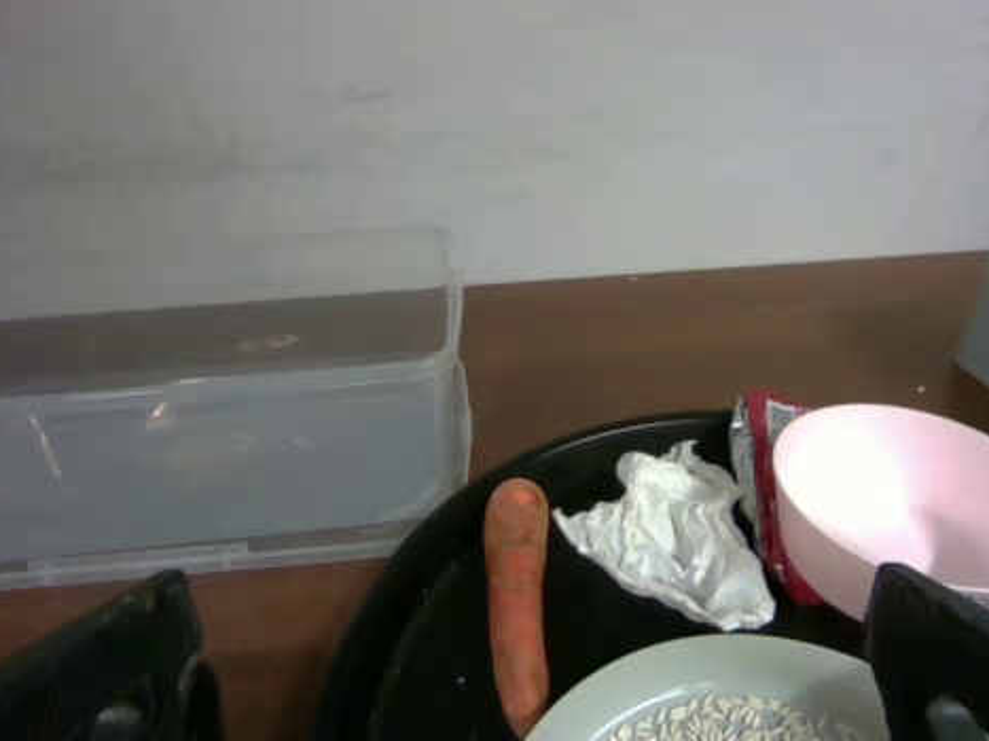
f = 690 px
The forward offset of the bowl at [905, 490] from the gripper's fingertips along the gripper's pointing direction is 207 millimeters.
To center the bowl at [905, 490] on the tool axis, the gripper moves 183 millimeters to the right and 135 millimeters down.
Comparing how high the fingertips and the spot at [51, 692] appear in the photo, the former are higher.
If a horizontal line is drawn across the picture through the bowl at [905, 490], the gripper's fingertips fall below it.
